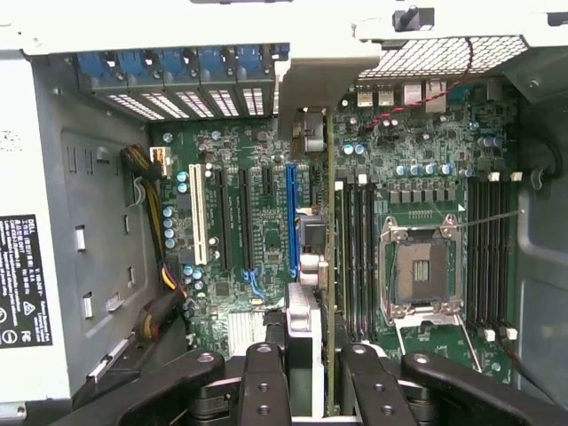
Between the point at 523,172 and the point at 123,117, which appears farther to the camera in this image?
the point at 523,172

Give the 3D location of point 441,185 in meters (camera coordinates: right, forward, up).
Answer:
(0.143, 0.314, 0.029)

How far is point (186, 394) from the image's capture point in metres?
0.090

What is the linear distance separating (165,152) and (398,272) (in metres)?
0.229

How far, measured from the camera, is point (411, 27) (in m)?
0.156

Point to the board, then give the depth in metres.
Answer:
[266, 240], 0.313 metres

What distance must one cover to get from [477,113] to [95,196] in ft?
1.031

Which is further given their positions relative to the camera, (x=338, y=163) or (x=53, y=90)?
(x=338, y=163)

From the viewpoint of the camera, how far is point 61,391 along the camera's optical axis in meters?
0.172

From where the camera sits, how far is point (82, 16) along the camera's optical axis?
149 millimetres

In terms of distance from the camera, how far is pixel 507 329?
1.034ft

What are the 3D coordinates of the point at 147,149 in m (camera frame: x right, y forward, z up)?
(-0.115, 0.296, 0.058)

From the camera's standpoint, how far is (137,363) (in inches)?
8.31

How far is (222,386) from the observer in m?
0.095

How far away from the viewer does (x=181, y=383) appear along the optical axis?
88mm

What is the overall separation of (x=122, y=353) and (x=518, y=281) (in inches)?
13.36

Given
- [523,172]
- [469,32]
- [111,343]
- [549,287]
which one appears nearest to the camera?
[469,32]

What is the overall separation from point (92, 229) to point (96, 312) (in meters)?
0.049

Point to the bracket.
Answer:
(313, 80)

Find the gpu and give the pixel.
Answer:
[330,257]
